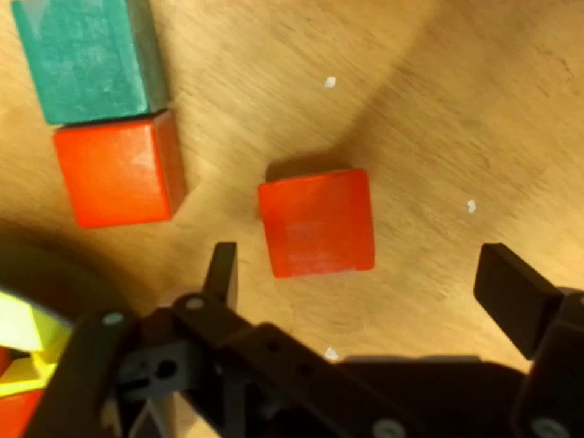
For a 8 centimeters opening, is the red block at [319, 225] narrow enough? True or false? true
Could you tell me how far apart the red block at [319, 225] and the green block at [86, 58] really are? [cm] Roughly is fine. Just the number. 10
